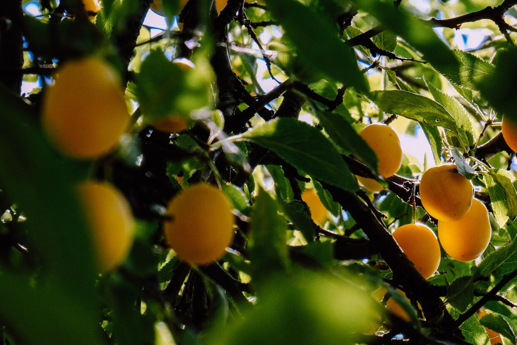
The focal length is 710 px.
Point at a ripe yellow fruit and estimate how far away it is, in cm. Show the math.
Position in the image: (85, 109)
Edge pixels: (81, 157), (89, 57)
Apparent size = √((89 - 81)² + (157 - 57)²) = 100 px
Physical size ≈ 3.6 cm
Depth = focal length × physical size / apparent size = 710 × 3.6 / 100 = 25.6 cm
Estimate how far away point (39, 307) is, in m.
0.18
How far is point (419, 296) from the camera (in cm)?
47.5
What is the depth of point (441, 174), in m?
0.53
